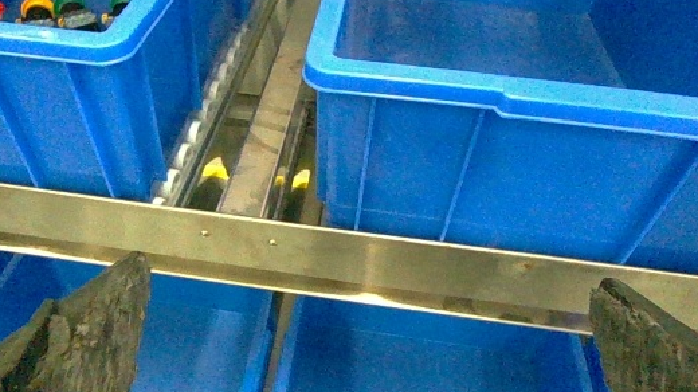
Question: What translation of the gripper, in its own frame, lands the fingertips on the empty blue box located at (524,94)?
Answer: In gripper coordinates, the offset from the fingertips to the empty blue box located at (524,94) is 107 mm right, 49 mm down and 203 mm forward.

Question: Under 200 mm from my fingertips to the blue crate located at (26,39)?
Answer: no

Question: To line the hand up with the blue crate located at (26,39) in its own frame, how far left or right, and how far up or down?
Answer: Aligning the claw with the blue crate located at (26,39) in the gripper frame takes 189 mm left and 29 mm down.

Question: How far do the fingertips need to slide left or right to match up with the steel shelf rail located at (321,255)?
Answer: Centering the tool tip on the steel shelf rail located at (321,255) calls for a sideways translation of 8 mm left.

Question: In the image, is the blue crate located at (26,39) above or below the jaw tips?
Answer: The blue crate located at (26,39) appears above the jaw tips in the image.

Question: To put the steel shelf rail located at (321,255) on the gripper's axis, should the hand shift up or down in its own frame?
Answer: For pointing at the steel shelf rail located at (321,255), the required vertical shift in gripper coordinates is down.

